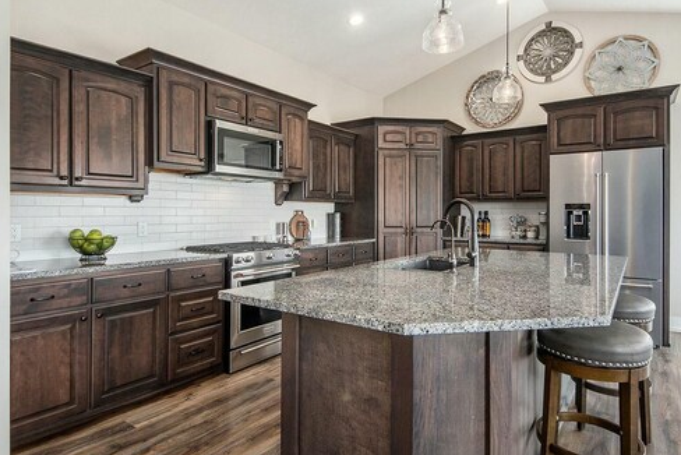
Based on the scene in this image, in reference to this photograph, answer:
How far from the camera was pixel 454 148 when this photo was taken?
563 centimetres

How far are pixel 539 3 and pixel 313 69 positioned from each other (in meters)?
2.75

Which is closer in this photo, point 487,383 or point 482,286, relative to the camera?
point 487,383

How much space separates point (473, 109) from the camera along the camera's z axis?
5.72m

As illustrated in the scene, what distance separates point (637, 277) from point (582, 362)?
303 cm

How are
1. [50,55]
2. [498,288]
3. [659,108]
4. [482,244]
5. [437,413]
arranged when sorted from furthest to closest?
1. [482,244]
2. [659,108]
3. [50,55]
4. [498,288]
5. [437,413]

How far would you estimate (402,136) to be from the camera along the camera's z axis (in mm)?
5278

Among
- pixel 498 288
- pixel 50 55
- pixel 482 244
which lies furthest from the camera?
pixel 482 244

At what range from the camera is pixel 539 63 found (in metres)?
5.25

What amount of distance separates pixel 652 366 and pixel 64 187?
4.46m

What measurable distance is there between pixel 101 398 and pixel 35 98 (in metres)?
1.77

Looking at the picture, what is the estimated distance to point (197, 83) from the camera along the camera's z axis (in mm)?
3370

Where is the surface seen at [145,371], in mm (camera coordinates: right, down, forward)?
(-1232, 913, 2903)

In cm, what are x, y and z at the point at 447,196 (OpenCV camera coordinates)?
(135, -40, 550)

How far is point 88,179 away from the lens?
282 centimetres

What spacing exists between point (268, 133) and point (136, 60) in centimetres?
117

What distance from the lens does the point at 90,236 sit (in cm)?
287

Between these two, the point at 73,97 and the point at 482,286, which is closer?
the point at 482,286

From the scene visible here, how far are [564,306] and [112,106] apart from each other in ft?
9.42

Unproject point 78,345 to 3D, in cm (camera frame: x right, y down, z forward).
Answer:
(-146, 65, 256)

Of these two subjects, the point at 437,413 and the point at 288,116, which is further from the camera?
the point at 288,116

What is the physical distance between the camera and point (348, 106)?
5833 mm

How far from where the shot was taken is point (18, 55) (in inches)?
97.3
